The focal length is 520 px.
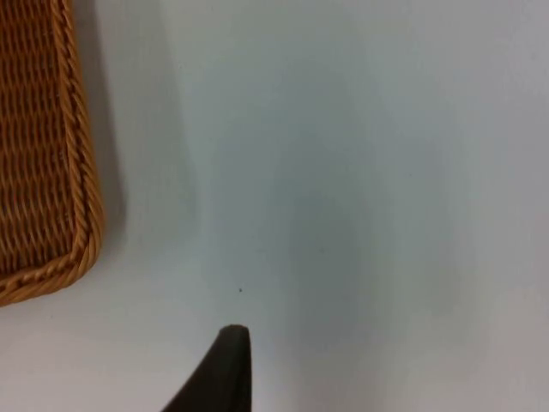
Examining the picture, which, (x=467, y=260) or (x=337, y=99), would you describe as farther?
(x=337, y=99)

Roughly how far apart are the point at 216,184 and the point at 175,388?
143 mm

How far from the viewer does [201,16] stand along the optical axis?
0.415m

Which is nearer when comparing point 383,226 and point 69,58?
point 69,58

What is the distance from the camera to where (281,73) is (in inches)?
15.74

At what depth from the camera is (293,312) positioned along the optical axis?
35.5cm

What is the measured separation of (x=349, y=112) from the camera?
390 mm

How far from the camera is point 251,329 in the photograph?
1.161 feet

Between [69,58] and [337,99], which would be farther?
[337,99]

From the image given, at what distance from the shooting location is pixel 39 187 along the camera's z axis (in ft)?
1.199

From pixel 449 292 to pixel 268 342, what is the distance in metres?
0.127

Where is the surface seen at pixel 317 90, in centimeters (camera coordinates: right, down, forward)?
(3.3, -9.9, 39.5)

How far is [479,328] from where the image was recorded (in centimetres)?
34.8

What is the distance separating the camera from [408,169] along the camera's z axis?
377 mm

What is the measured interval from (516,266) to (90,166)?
0.935 feet

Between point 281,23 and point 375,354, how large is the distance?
25.8 centimetres

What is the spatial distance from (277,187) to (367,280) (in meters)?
0.092

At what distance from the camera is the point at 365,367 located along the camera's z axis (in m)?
0.345

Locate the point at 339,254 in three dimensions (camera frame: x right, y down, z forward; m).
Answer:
(0.046, 0.023, 0.364)

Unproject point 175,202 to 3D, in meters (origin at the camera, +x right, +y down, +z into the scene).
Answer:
(-0.071, -0.014, 0.379)

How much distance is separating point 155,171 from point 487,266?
0.797ft
